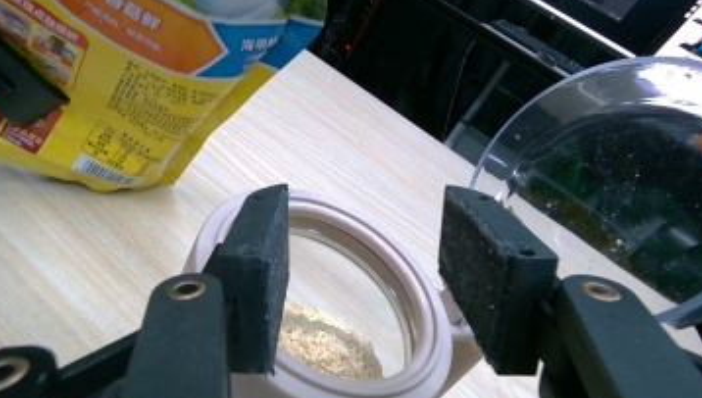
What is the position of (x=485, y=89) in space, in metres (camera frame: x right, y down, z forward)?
(0.528, -0.434, 1.703)

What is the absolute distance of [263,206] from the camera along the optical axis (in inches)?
3.54

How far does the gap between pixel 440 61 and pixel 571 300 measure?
6.821 ft

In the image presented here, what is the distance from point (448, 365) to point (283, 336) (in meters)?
0.060

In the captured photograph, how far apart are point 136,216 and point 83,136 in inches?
1.97

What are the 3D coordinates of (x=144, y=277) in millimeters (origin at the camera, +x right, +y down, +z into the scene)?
(-100, 38, 201)

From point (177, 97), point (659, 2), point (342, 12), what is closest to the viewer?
point (177, 97)

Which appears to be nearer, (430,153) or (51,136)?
(51,136)

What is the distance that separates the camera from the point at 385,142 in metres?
0.491

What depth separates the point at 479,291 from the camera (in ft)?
0.283

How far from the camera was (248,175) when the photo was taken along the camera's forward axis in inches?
12.17

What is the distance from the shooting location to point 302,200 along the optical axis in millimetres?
141

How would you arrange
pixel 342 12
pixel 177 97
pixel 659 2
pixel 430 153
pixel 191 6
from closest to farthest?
pixel 191 6 < pixel 177 97 < pixel 430 153 < pixel 659 2 < pixel 342 12

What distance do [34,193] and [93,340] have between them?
9.1cm

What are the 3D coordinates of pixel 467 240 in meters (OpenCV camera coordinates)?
(0.025, 0.009, 0.092)

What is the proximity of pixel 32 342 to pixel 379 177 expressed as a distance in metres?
0.305

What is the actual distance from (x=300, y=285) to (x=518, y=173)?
0.145m

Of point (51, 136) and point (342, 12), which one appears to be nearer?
point (51, 136)

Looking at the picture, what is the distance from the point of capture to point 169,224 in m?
0.236

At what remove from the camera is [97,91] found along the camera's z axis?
189 millimetres

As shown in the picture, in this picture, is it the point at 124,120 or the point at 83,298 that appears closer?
the point at 83,298

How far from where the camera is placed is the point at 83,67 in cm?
18.1

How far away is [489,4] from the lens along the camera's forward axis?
1.855m
